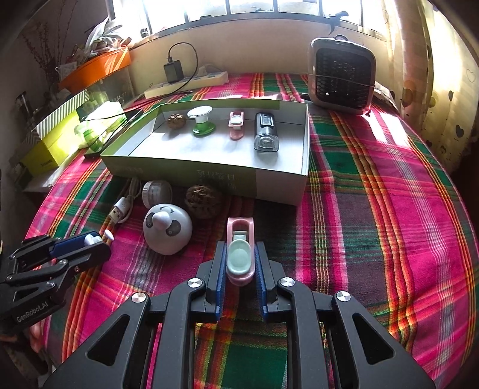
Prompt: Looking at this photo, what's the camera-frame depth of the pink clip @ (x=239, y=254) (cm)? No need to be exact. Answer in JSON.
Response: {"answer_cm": 11}

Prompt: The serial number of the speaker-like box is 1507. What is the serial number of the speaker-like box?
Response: Its serial number is 1507.

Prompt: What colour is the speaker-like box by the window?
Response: It is black.

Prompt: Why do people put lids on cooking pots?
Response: A lid keeps heat and steam in, so food cooks faster.

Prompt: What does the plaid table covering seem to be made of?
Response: It seems to be made of woven fabric.

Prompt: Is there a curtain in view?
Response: Yes, a pale patterned curtain hangs on the right.

